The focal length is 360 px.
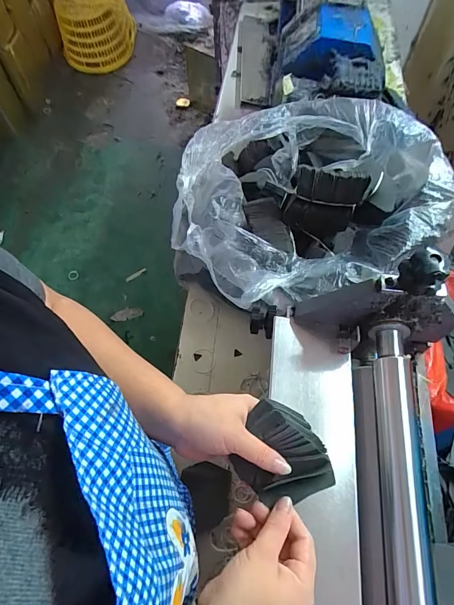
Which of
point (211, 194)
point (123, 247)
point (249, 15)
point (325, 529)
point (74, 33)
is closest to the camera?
point (211, 194)

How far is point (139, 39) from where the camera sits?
203.2 cm

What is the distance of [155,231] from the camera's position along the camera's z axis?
155.9 centimetres

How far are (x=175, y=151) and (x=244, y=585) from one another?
71.19 inches

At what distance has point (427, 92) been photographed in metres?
1.251

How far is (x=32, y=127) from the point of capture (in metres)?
1.864

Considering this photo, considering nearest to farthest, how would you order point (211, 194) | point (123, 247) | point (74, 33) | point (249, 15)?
point (211, 194) → point (249, 15) → point (123, 247) → point (74, 33)

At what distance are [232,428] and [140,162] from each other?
68.73 inches

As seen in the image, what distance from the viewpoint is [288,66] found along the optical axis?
0.741 m

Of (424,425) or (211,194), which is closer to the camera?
(424,425)

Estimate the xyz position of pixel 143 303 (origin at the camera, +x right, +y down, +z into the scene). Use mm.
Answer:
(-349, 8, 1497)

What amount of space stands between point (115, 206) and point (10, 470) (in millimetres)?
1621

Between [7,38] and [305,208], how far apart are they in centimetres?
179.4

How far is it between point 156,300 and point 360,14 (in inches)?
43.11

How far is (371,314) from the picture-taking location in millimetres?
435

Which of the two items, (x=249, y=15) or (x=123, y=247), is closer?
(x=249, y=15)

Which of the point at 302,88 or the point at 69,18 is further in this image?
the point at 69,18

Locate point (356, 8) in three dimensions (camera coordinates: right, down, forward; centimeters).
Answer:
(25.0, -56.3, 71.5)

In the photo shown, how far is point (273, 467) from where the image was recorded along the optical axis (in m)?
0.317

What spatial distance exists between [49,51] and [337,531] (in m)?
2.302

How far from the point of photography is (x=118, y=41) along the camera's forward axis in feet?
5.850

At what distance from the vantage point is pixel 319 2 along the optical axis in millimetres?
751

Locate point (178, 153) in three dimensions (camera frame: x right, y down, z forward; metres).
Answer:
(-0.235, -0.717, 1.771)
